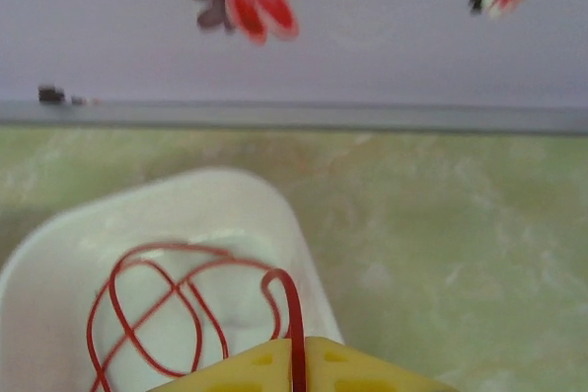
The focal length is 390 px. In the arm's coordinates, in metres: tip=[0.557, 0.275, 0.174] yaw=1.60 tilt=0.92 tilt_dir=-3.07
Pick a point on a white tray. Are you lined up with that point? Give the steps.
White tray: pixel (39, 367)
Spot straight below the gripper: (315, 386)
Error right in the image: about -0.147 m
Error up in the image: about 0.010 m
Image right, in the arm's axes = (cos(yaw), sin(yaw)) = (cos(1.60), sin(1.60)) = (-0.029, 1.000)
Image up, in the arm's axes = (-sin(yaw), cos(yaw)) = (-1.000, -0.029)
Move = error right * image right + error up * image up = -0.147 * (-0.029, 1.000) + 0.010 * (-1.000, -0.029) = (-0.006, -0.147) m
Goal = tip + move = (0.557, 0.275) + (-0.006, -0.147) = (0.551, 0.128) m
Distance to move = sqrt((-0.006)^2 + (-0.147)^2) = 0.147 m
Lined up (within 0.02 m)? 0.147 >= 0.02, so no
